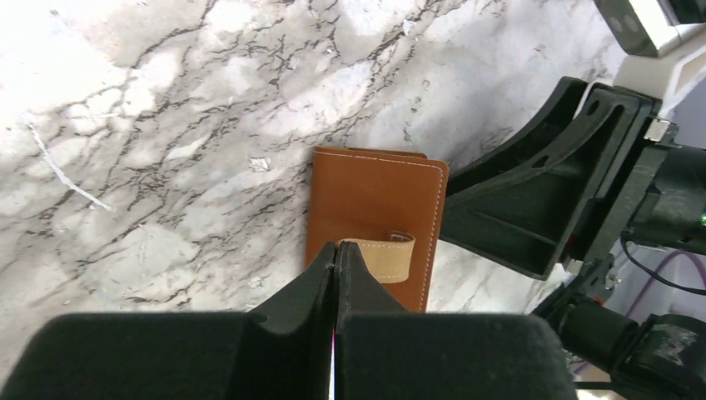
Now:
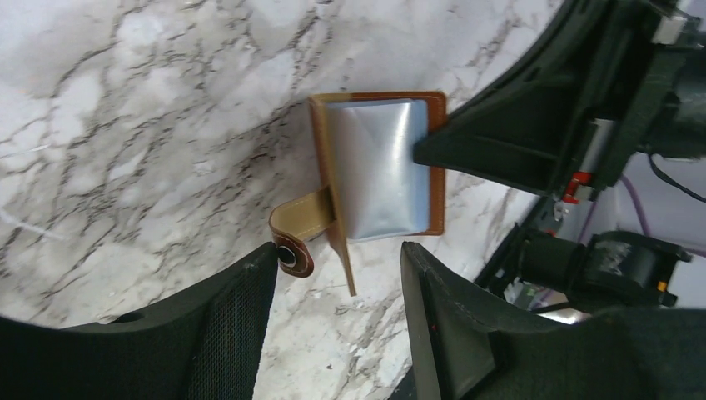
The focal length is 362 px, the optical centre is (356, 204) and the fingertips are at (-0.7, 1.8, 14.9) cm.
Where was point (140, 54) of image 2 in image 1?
[224, 40]
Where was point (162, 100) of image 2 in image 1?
[235, 89]
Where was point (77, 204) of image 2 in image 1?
[131, 178]
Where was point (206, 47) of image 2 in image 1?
[288, 44]
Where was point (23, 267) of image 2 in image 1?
[66, 231]
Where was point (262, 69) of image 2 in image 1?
[338, 75]
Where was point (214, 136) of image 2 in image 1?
[276, 134]
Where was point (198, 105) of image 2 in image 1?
[268, 100]
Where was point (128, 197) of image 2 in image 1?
[180, 180]
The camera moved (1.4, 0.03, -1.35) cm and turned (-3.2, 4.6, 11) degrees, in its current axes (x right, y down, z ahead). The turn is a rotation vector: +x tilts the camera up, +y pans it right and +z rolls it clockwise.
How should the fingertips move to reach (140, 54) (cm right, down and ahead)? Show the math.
Match in image 1: (224, 40)
Lens distortion: small, but the parallax is too slight for a reliable depth
Depth by eye: about 17.3 cm
Right of the camera: about -10.5 cm
Down from the camera: about -7.3 cm
From the fingertips = (right, down, depth) - fingertips = (-10.5, -7.3, 17.3) - (-0.7, 1.8, 14.9) = (-9.8, -9.1, 2.4) cm
Is that point where the fingertips would close? no
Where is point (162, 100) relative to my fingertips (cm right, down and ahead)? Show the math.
Match in image 1: (235, 89)
Lens distortion: small
Corrected for the turn = (235, 89) rotated by (3.2, -4.6, -11) degrees = (176, 92)
Disparity in x = 176 - 162 = 14 px
Pixels from centre = 176 - 356 = -180 px
Depth = (focal length * move right - pixels from centre * move ahead) / disparity = (362 * 1.4 - (-180) * (-1.35)) / 14 = (506.8 - 243) / 14 = 263.8 / 14 = 18.8 cm
Right of the camera = (x - centre x) * depth / focal length = (162 - 356) * 18.8 / 362 = -10.1 cm
Down from the camera = (y - centre y) * depth / focal length = (100 - 204) * 18.8 / 362 = -5.4 cm
From the fingertips = (right, down, depth) - fingertips = (-10.1, -5.4, 18.8) - (-0.7, 1.8, 14.9) = (-9.4, -7.2, 3.9) cm
Is that point where the fingertips would close? no
